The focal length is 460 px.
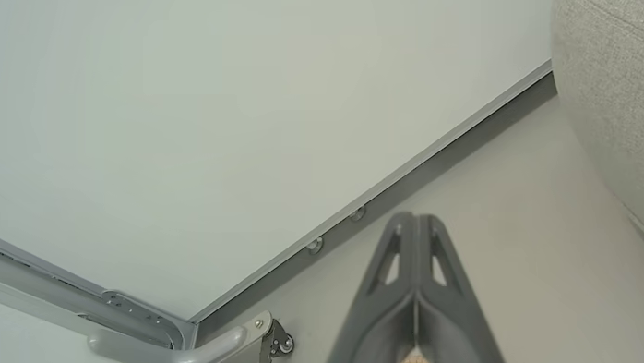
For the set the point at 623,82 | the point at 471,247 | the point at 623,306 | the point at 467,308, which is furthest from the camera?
the point at 471,247

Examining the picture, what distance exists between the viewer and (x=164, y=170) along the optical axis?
2.352ft

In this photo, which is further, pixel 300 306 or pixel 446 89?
pixel 300 306

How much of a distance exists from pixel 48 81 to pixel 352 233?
51.2 cm

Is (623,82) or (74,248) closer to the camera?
(623,82)

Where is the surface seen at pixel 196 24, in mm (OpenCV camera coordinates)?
(-152, -192, 589)

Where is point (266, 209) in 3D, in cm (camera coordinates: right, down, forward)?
(-8.9, 4.7, 77.4)

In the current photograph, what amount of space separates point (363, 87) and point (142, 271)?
50.7 cm

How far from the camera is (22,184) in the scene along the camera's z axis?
0.72 metres

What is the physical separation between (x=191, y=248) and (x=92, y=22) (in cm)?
38.6

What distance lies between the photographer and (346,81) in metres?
0.64

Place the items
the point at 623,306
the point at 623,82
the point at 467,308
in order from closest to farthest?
the point at 467,308 < the point at 623,82 < the point at 623,306

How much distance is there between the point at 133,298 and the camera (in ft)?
2.90

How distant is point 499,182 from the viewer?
26.08 inches

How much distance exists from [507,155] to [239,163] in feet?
1.37

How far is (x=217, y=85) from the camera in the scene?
0.64 m

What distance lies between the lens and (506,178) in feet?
2.15

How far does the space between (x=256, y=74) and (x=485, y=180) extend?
375 mm

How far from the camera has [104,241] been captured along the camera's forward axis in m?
0.80

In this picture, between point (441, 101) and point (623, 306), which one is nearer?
point (623, 306)

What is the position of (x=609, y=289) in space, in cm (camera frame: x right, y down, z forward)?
(31.8, 12.1, 45.7)

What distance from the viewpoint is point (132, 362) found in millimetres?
771
